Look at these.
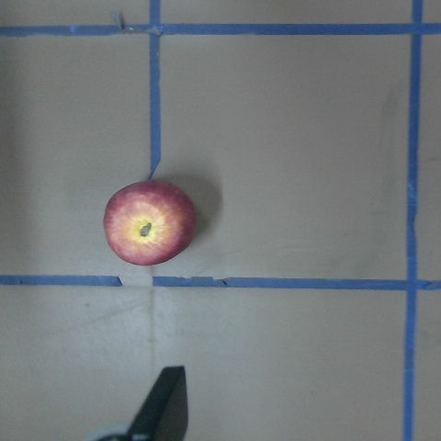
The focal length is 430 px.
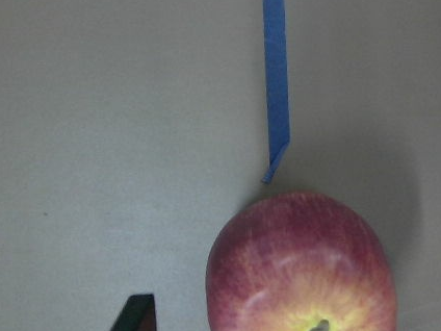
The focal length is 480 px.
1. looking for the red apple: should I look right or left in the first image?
left
